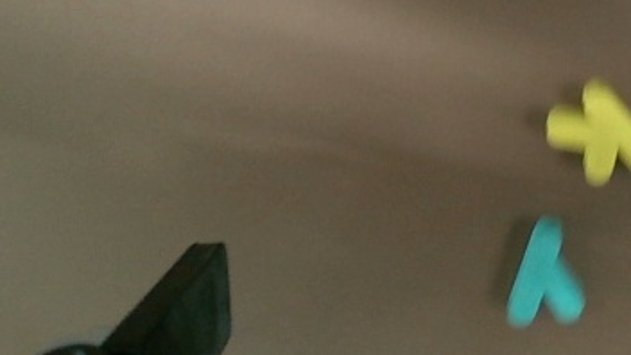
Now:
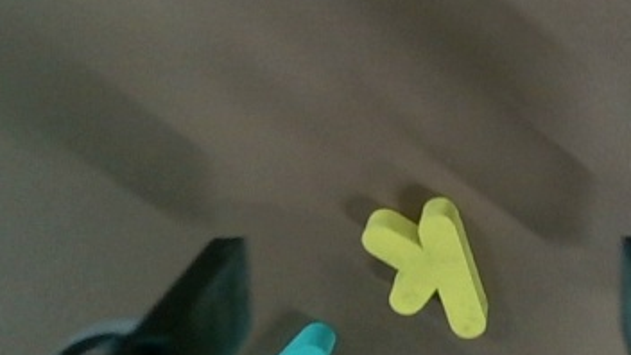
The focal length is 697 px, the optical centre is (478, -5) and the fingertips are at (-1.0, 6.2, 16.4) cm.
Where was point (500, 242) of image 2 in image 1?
out of view
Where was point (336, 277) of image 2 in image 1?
[541, 176]
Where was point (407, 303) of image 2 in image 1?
[601, 170]
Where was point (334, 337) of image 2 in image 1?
[560, 222]
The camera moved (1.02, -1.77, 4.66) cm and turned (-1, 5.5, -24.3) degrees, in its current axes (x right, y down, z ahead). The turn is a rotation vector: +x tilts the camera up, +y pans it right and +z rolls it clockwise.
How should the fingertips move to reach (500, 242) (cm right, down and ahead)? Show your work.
Same point in image 1: out of view, so can't triangulate
Depth by eye ≈ 16.2 cm
Right of the camera = (x - centre x) * depth / focal length = (500 - 478) * 16.2 / 697 = 0.5 cm
Down from the camera = (y - centre y) * depth / focal length = (242 - (-5)) * 16.2 / 697 = 5.7 cm
Offset = (right, down, depth) - fingertips = (0.5, 5.7, 16.2) - (-1.0, 6.2, 16.4) = (1.5, -0.5, -0.2) cm
Would the fingertips close on that exact spot? yes
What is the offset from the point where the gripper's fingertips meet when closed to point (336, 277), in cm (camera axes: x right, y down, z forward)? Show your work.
Same point in image 1: (541, 176)
Lens distortion: small
Corrected for the turn = (541, 176) rotated by (1, -5.5, 24.3) degrees = (399, 159)
Parallax in y = 159 - 277 = -118 px
Pixels from centre = 159 - (-5) = 164 px
Depth = (focal length * move down - pixels from centre * move ahead) / parallax = (697 * (-1.77) - 164 * 4.66) / (-118) = (-1233.69 - 764.24) / (-118) = -1997.93 / (-118) = 16.9 cm
Right of the camera = (x - centre x) * depth / focal length = (336 - 478) * 16.9 / 697 = -3.4 cm
Down from the camera = (y - centre y) * depth / focal length = (277 - (-5)) * 16.9 / 697 = 6.8 cm
Offset = (right, down, depth) - fingertips = (-3.4, 6.8, 16.9) - (-1.0, 6.2, 16.4) = (-2.4, 0.6, 0.5) cm
Would the fingertips close on that exact spot? maybe
